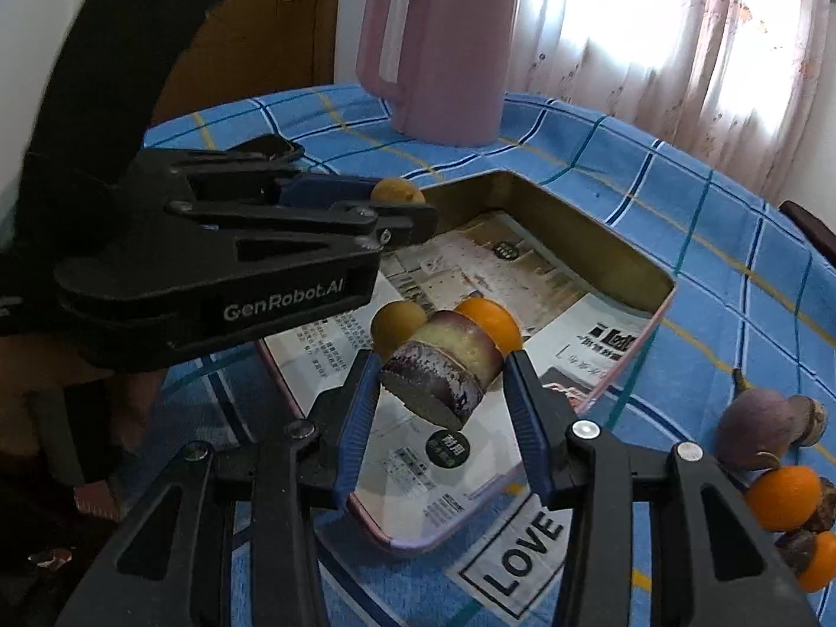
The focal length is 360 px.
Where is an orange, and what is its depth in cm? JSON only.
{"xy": [498, 324], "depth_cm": 16.2}
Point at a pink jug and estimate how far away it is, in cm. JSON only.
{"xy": [446, 97], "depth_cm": 37.5}
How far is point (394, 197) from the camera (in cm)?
16.1
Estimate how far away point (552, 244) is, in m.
0.25
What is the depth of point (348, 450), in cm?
7.6
